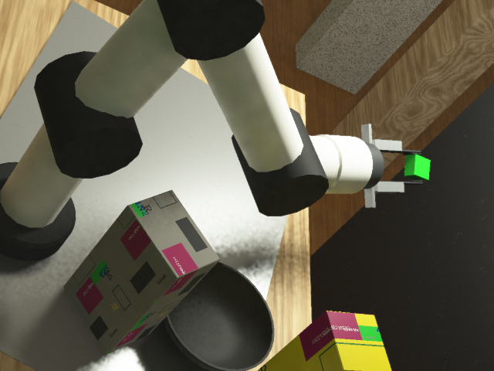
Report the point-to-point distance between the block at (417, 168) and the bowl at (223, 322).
Roughly 0.36 m in a straight line.
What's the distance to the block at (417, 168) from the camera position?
About 1.46 m.
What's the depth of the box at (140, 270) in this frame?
Somewhere near 1.12 m.
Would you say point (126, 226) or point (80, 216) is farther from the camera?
Point (80, 216) is the farther one.
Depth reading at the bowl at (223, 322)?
Estimated at 1.31 m.
